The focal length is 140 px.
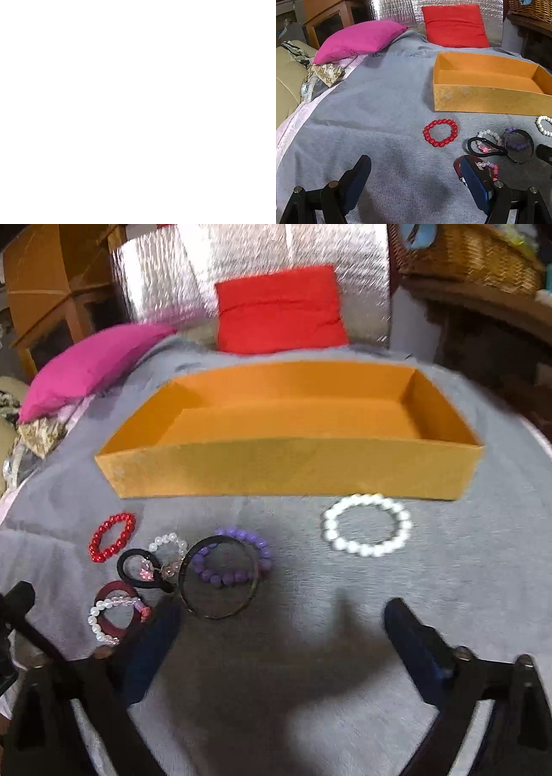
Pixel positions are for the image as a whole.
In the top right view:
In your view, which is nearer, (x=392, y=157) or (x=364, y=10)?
(x=392, y=157)

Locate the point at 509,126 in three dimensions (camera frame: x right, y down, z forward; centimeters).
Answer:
(18.4, 2.4, 21.4)

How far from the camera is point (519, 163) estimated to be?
0.156 meters

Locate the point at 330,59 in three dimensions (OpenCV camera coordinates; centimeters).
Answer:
(-38.2, -24.7, 50.2)

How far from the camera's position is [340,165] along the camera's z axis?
0.678 feet

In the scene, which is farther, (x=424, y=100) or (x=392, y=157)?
(x=424, y=100)

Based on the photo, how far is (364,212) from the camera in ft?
0.468

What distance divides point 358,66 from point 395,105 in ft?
1.148

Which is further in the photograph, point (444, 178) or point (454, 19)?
point (454, 19)

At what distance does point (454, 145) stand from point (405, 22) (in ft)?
3.184

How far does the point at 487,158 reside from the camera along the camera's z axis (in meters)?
0.179

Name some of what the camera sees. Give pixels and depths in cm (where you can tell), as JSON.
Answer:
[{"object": "pink cushion", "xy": [359, 37], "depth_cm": 42.5}, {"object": "red bead bracelet", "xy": [441, 132]}, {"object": "red cushion", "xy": [454, 25], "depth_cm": 69.6}, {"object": "grey cloth", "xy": [375, 123], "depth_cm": 27.3}]

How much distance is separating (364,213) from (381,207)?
27 mm

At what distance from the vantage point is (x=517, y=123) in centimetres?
21.4

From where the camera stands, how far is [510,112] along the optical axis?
0.228 meters

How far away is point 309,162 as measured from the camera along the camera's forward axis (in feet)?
0.710

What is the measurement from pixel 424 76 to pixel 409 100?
0.404 ft

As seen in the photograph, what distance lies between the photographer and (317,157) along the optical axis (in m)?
0.224
